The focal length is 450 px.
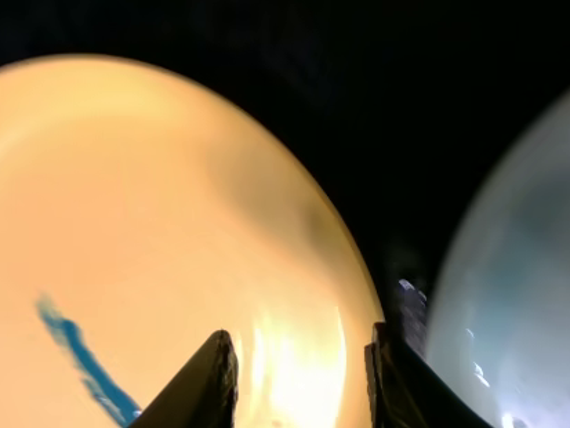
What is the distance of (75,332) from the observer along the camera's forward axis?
6.21 inches

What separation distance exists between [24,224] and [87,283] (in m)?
0.031

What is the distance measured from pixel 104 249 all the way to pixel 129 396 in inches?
2.04

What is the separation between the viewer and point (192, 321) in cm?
14.5

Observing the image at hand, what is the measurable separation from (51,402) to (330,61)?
153mm

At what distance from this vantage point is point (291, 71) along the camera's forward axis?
13.1 cm

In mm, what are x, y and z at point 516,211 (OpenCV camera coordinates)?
(63, -1, 120)

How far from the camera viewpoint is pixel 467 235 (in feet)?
0.408

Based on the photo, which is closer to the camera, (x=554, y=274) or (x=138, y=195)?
(x=554, y=274)

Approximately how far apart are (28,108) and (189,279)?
79 millimetres

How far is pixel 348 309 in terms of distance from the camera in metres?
0.133

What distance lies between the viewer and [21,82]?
143 millimetres

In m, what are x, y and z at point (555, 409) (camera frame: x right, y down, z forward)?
(0.074, 0.053, 0.122)

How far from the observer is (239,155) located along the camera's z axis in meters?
0.133

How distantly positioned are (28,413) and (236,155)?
0.410 ft

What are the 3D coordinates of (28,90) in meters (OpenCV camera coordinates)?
(-0.084, -0.040, 0.145)

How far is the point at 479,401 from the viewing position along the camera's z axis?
12.6 centimetres

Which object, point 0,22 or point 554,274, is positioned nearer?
point 554,274

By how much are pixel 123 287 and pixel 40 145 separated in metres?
0.056

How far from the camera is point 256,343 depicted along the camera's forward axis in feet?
0.460
